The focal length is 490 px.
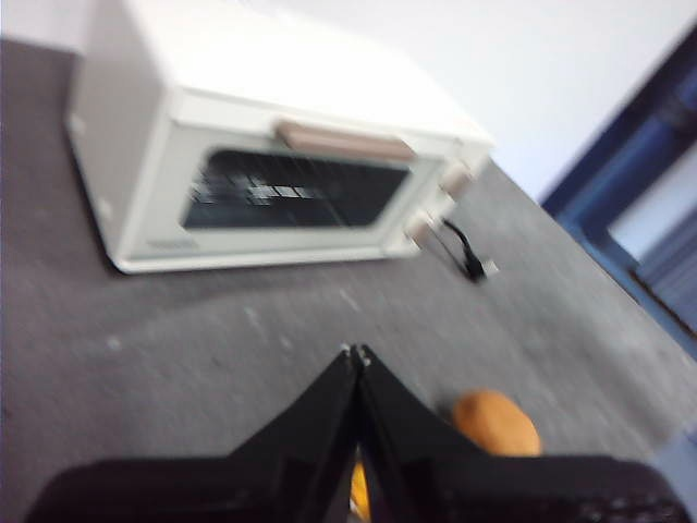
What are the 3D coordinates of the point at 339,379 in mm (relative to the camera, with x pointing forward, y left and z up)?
(108, 4, -26)

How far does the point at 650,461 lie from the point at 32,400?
0.668 m

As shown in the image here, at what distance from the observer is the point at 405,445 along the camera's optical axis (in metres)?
0.081

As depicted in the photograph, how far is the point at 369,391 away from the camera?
0.334ft

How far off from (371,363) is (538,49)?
1283mm

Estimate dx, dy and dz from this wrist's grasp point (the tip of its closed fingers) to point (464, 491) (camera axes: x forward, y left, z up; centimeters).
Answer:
(-7.1, -1.0, 0.6)

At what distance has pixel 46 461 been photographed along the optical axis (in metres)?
0.315

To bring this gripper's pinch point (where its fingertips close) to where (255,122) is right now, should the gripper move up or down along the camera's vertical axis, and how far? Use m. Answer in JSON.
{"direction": "up", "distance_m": 0.132}

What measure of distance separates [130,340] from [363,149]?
0.803 ft

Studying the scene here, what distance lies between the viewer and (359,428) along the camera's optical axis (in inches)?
4.53

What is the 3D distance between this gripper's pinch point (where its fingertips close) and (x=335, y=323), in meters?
0.408

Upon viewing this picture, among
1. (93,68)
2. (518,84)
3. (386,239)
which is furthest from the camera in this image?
(518,84)

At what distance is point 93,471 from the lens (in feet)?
0.184

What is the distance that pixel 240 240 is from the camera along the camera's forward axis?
46.6cm

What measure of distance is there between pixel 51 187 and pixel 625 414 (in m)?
0.735

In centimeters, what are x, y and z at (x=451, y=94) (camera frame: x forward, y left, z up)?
(116.3, -22.2, 39.4)

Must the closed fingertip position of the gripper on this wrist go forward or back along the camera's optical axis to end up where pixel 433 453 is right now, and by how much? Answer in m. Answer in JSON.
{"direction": "back", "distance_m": 0.045}

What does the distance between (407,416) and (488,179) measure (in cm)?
106.1

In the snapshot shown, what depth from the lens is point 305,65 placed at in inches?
17.08

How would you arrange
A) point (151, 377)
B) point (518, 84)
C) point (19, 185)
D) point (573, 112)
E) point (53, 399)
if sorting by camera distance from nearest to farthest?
point (53, 399) < point (151, 377) < point (19, 185) < point (518, 84) < point (573, 112)

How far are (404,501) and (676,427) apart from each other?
0.800 metres

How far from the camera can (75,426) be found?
0.337 m

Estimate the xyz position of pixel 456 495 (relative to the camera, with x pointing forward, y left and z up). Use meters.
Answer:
(0.052, -0.010, -0.024)

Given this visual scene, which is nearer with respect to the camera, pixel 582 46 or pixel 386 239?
pixel 386 239

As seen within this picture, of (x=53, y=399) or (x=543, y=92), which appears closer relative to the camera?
(x=53, y=399)

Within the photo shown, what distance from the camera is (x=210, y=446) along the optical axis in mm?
372
